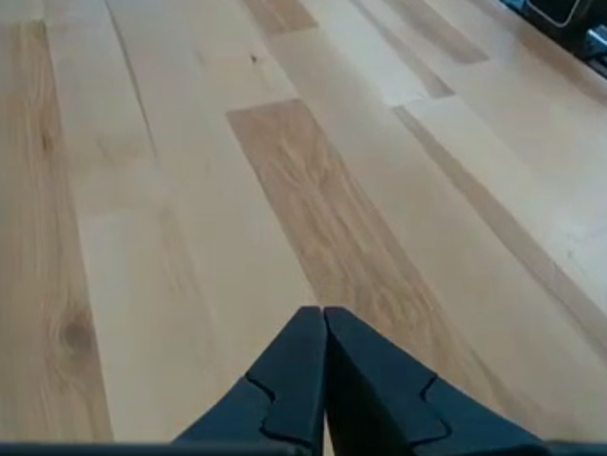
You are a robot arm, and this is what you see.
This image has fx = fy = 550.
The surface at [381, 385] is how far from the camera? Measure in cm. 7.1 cm
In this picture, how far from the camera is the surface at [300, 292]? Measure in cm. 23.1 cm
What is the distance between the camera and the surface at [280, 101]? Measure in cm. 32.6 cm
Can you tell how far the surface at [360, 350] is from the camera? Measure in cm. 8.3 cm
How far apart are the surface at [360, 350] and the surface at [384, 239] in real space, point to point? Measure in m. 0.174 m
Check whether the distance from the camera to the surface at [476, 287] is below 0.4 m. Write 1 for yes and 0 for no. 1
